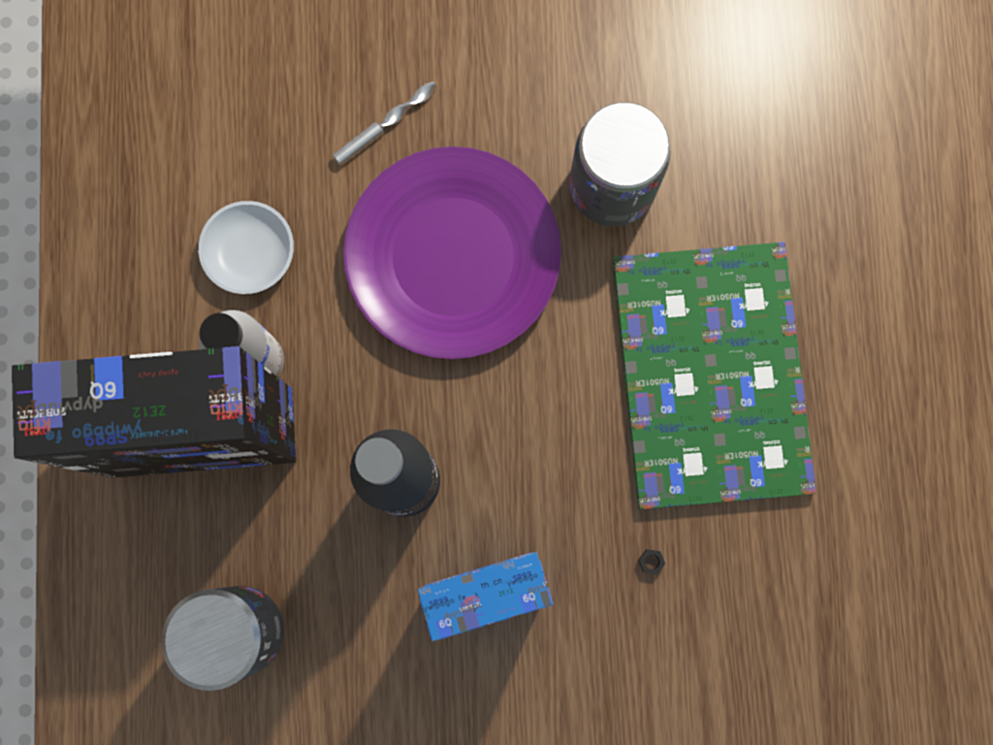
1. Hey, how wide's the book at column 713, row 375? No need to be exact.
148 mm
2. Let me know whether the plate at column 452, row 252 exceeds 76 mm in width.
yes
3. teleop here, will the box at column 484, row 596 fit between the pads at 50 mm open?
yes
4. Quick check: how far is the plate at column 452, row 252 from the book at column 713, row 375? No need to be exact.
246 mm
